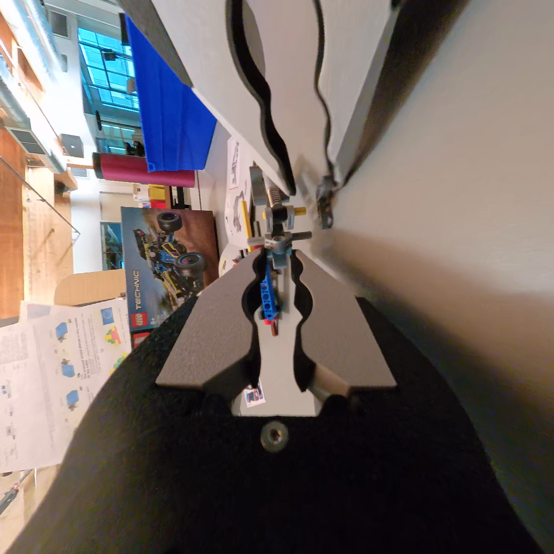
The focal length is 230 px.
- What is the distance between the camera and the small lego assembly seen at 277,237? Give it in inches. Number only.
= 5.3
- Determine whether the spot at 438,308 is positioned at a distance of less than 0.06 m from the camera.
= no
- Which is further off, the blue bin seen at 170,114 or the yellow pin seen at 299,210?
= blue bin
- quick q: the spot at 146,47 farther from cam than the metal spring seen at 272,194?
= yes
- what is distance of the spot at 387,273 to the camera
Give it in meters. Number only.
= 0.103
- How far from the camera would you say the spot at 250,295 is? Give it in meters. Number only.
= 0.101
